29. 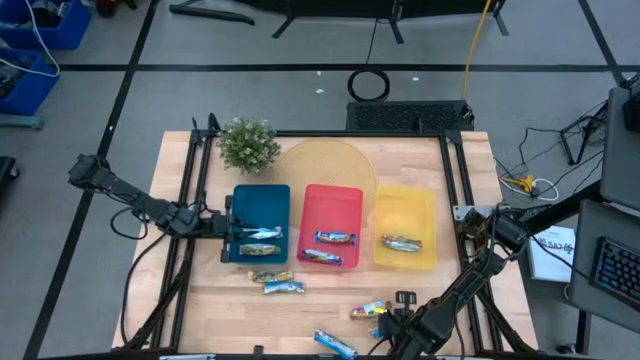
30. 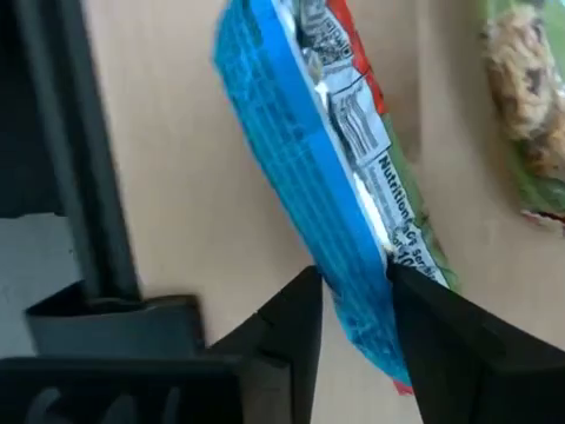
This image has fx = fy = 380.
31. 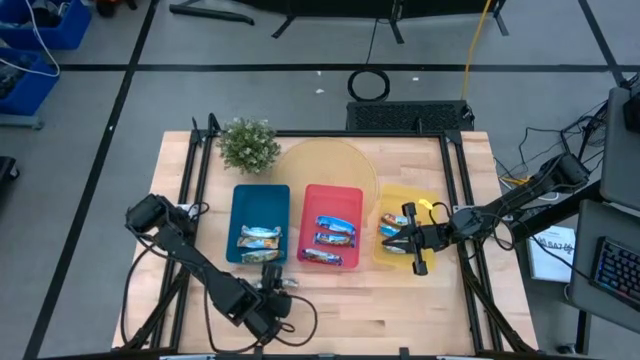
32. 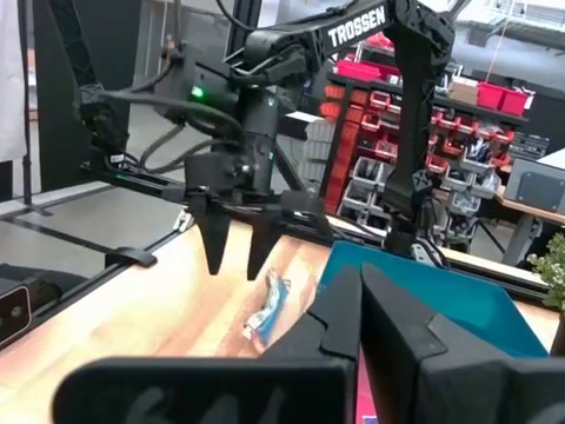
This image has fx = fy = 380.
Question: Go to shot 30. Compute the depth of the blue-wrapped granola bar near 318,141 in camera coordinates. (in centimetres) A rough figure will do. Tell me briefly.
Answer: I'd estimate 8 centimetres.

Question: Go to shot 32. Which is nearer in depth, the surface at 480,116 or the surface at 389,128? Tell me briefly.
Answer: The nearer one is the surface at 480,116.

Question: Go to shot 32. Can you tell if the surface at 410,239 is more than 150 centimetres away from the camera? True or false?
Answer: False.

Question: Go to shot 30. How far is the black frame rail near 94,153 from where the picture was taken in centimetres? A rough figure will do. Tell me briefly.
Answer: Depth: 12 centimetres.

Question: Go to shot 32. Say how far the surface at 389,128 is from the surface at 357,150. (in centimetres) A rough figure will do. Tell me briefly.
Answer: Best guess: 25 centimetres.

